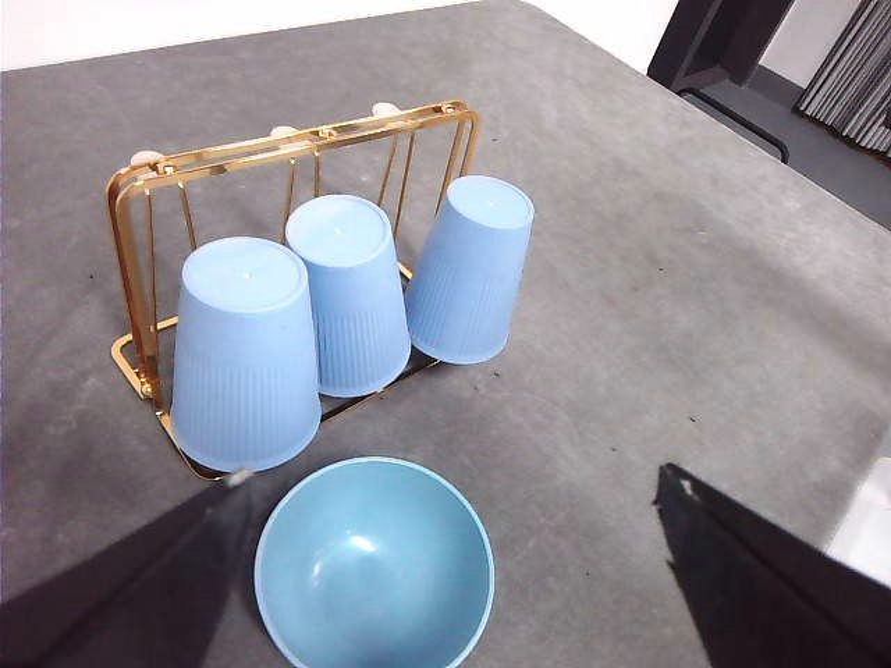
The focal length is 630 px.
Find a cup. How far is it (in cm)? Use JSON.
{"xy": [245, 411], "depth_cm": 32.1}
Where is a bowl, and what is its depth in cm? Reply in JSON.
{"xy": [376, 564], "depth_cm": 36.6}
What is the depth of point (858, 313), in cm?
68.5
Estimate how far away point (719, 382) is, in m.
0.56
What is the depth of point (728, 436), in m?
0.52
